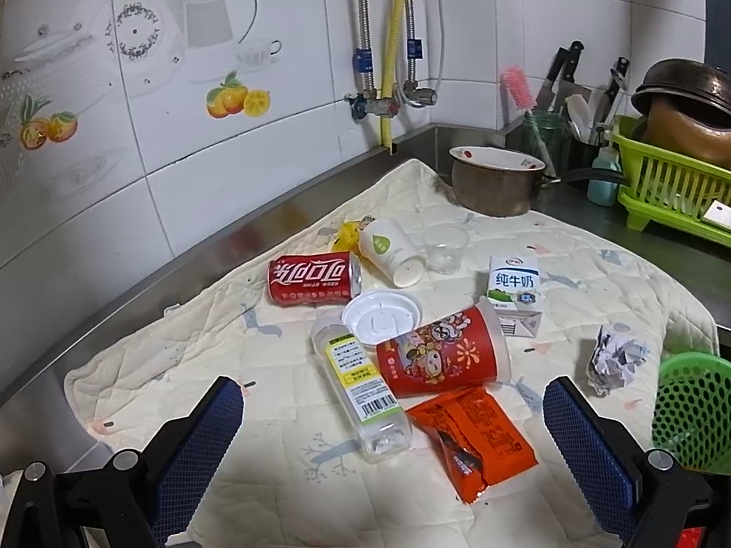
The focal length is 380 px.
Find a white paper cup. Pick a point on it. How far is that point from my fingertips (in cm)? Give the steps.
Where the fingertips would meet: at (392, 371), depth ~ 13.1 cm
White paper cup: at (392, 251), depth ~ 48.1 cm
Forward = object depth - fingertip depth = 48.1 - 13.1 = 35.0 cm
Right of the fingertips ~ -0.1 cm
Down from the fingertips ~ -6.3 cm
Straight-line distance = sqrt(forward**2 + right**2 + down**2) = sqrt(35.0**2 + (-0.1)**2 + (-6.3)**2) = 35.6 cm
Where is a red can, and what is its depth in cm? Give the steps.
Pixel: (313, 280)
Edges: (267, 282), (361, 277)
Span in pixels = sqrt((361 - 267)**2 + (282 - 277)**2) = 94 px
Actual span ~ 11.7 cm
Distance = focal length * actual span / span in pixels = 380 * 11.7 / 94 = 47.3 cm
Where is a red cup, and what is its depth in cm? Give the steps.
Pixel: (442, 353)
Edges: (429, 323), (458, 388)
Span in pixels = sqrt((458 - 429)**2 + (388 - 323)**2) = 71 px
Actual span ~ 6.6 cm
Distance = focal length * actual span / span in pixels = 380 * 6.6 / 71 = 35.3 cm
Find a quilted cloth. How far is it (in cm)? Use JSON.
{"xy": [328, 526], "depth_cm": 25.0}
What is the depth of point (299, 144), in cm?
51.8
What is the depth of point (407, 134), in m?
0.740
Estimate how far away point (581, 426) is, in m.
0.085
